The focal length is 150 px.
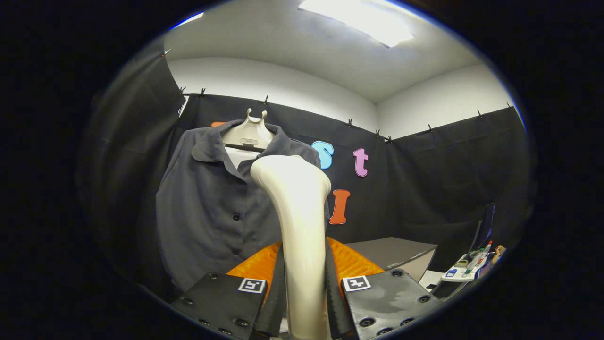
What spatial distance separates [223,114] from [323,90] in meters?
1.866

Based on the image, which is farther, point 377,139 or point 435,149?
point 377,139

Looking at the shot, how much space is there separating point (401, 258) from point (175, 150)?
2.857 feet

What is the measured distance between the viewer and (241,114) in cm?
109.5

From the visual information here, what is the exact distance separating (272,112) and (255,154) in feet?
3.246

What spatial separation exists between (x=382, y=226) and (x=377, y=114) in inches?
97.74

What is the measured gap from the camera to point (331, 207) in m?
1.234

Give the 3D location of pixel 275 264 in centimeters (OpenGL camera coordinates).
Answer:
(-2.2, -7.2, -9.2)

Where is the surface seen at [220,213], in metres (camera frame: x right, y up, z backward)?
(-0.201, -0.100, -0.313)

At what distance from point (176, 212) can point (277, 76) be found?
250.8 cm

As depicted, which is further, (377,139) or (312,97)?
(312,97)

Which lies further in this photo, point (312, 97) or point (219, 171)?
point (312, 97)

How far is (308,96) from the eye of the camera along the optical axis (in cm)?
207.1

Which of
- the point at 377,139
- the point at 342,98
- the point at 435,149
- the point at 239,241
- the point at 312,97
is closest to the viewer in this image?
the point at 239,241

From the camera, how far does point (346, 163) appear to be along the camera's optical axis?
1360 mm

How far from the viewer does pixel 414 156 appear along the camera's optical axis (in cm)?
136.4

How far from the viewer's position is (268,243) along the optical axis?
33.4cm

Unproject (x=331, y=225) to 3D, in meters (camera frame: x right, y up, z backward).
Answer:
(0.213, -0.473, -1.213)

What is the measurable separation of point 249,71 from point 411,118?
270.2 centimetres

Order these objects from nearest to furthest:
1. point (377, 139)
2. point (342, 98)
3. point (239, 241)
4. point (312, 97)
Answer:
point (239, 241) < point (377, 139) < point (312, 97) < point (342, 98)

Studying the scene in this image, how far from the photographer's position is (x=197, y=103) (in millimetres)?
964

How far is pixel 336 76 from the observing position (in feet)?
7.050

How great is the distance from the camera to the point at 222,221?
1.016 ft
